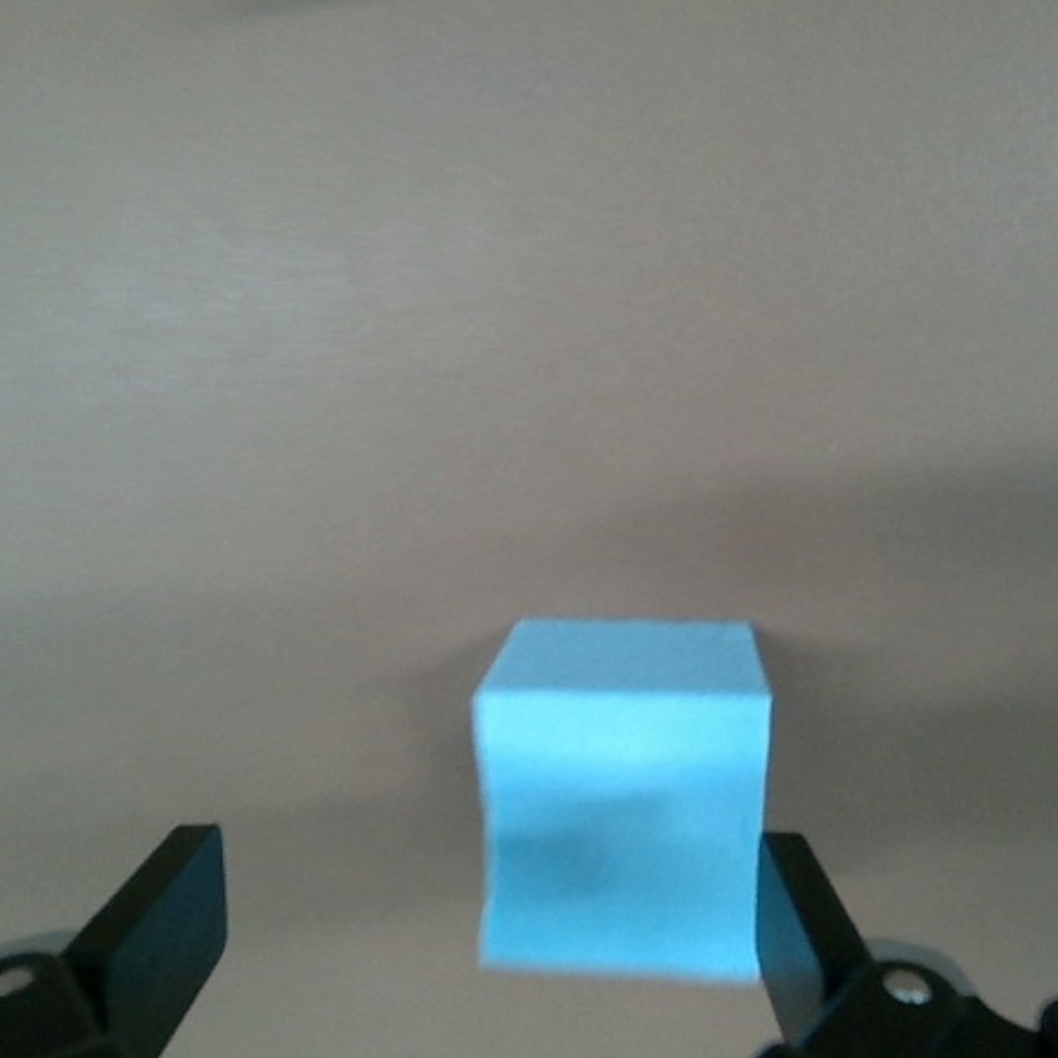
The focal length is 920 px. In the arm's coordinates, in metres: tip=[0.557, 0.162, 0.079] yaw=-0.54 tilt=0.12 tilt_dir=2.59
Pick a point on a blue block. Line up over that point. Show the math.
Blue block: pixel (623, 794)
Spot straight below the gripper: (521, 794)
Error right in the picture ≈ 0.022 m
Error up in the picture ≈ 0.000 m
Picture right, in the arm's axes = (cos(yaw), sin(yaw)) = (cos(-0.54), sin(-0.54)) = (0.858, -0.514)
Picture up, in the arm's axes = (-sin(yaw), cos(yaw)) = (0.514, 0.858)
Move = error right × picture right + error up × picture up = 0.022 × (0.858, -0.514) + 0.000 × (0.514, 0.858) = (0.019, -0.011) m
New position = tip + move = (0.557, 0.162) + (0.019, -0.011) = (0.576, 0.151) m
Distance to move = √(0.019² + (-0.011)²) = 0.022 m
Lined up before the move (within 0.02 m)? 0.022 ≥ 0.02, so no
